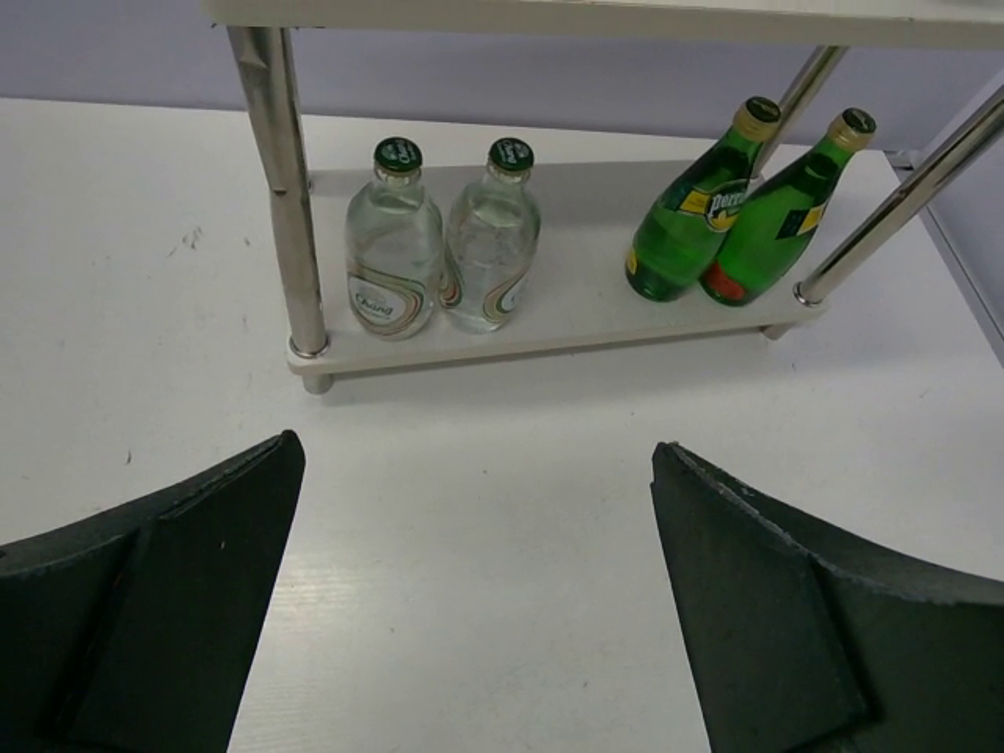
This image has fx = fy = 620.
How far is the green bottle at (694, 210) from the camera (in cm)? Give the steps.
Real span ≈ 18.3 cm
Edge pixels: (644, 295), (763, 97)
Span in pixels = √((763 - 644)² + (295 - 97)²) = 231 px
Depth = focal length · real span / span in pixels = 620 · 18.3 / 231 = 49.1 cm
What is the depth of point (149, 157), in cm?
59.9
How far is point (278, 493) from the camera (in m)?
0.14
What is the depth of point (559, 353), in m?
0.58
